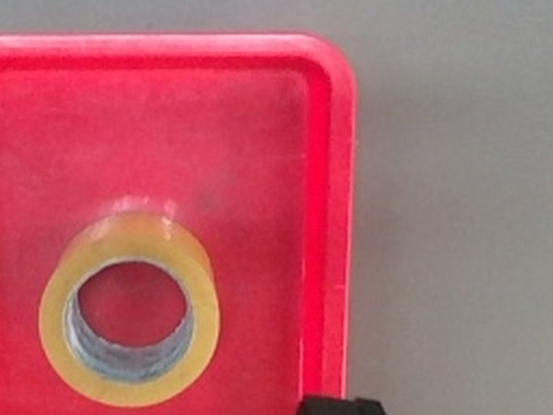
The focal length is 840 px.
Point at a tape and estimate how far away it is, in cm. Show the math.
Location: (111, 372)
Edge pixels: (129, 212), (129, 405)
Apparent span = 405 − 212 = 193 px
Actual span ≈ 11.9 cm
Depth = focal length × actual span ÷ apparent span = 840 × 11.9 ÷ 193 = 51.8 cm
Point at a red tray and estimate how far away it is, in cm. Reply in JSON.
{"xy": [50, 135], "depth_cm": 53.6}
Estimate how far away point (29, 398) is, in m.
0.570
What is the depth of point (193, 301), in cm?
50.3
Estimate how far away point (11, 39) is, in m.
0.501
